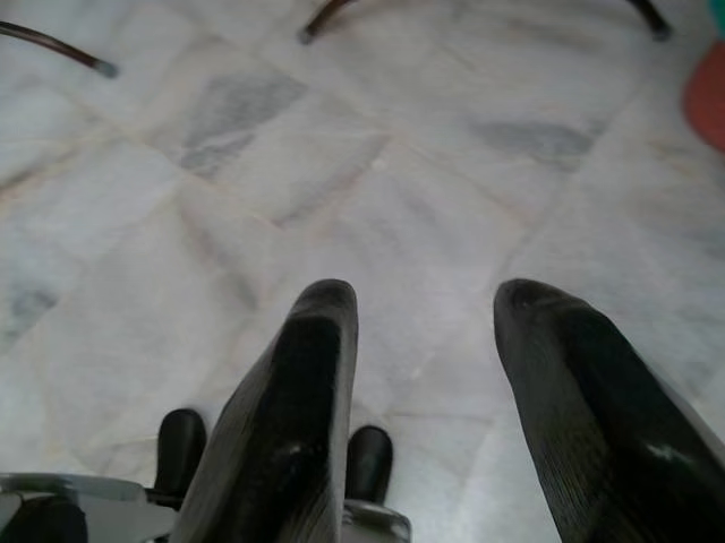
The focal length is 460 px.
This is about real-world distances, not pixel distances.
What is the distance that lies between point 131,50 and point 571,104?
0.83m

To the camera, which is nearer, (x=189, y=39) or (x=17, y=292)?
(x=17, y=292)

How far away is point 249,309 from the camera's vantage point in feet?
2.33

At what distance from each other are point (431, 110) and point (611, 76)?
0.34 metres

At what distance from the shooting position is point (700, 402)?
62.3 cm

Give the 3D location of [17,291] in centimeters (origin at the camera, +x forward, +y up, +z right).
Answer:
(77.3, -4.0, -58.7)

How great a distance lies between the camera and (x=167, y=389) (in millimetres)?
684

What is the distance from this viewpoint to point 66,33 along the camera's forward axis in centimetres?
90.5

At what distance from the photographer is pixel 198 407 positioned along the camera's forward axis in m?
0.67

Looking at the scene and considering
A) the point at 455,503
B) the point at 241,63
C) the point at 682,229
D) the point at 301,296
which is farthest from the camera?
the point at 241,63

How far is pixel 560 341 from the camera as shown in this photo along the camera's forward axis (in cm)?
6.9

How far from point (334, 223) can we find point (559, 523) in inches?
26.87

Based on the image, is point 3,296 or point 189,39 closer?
point 3,296

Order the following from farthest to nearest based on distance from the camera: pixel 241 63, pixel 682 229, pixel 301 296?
1. pixel 241 63
2. pixel 682 229
3. pixel 301 296

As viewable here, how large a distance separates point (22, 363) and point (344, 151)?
0.62m

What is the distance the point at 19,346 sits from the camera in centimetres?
73.2

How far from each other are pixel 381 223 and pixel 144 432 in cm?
47.4

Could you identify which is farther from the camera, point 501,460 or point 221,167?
point 221,167

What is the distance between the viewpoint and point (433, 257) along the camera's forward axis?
2.321 ft

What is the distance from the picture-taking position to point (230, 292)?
721 mm

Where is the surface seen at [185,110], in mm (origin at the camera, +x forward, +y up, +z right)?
(838, 290, -328)

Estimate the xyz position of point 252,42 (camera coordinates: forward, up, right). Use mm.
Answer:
(864, 428, -211)

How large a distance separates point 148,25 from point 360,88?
45.0 cm
